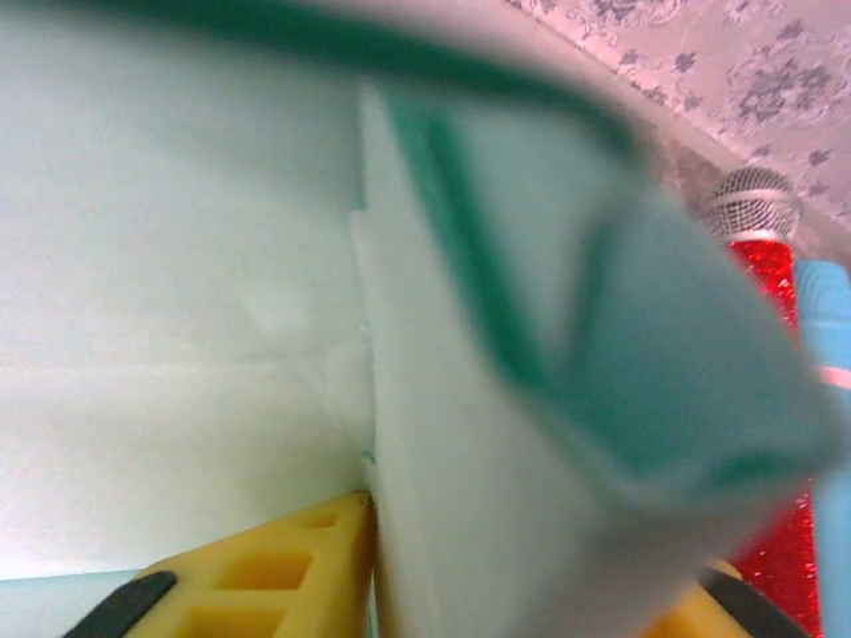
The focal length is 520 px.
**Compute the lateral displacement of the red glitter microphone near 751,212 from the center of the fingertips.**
Measured left/right from the fingertips, the red glitter microphone near 751,212 sits 16.7 cm to the right.

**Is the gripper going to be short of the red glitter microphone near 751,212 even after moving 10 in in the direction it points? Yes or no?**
No

